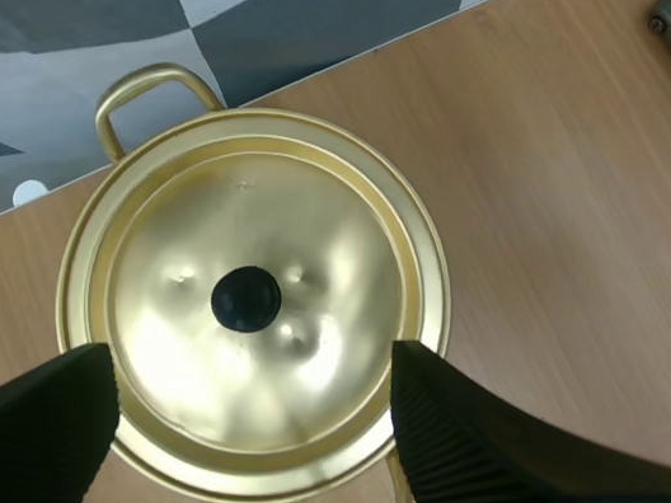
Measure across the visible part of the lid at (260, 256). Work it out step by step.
True size ≈ 17.2 cm
Endpoints: (172, 488), (314, 118)
Apparent size = √((314 − 172)² + (488 − 118)²) = 396 px
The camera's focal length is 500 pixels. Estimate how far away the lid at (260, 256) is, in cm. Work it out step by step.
Distance from the camera = focal length × true size ÷ apparent size = 500 × 17.2 ÷ 396 = 21.7 cm
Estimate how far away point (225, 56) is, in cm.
25.7
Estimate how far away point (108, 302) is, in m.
0.220
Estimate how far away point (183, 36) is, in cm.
22.9
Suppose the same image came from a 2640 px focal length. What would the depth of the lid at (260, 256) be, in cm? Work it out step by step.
Distance from the camera = focal length × true size ÷ apparent size = 2640 × 17.2 ÷ 396 = 114.7 cm
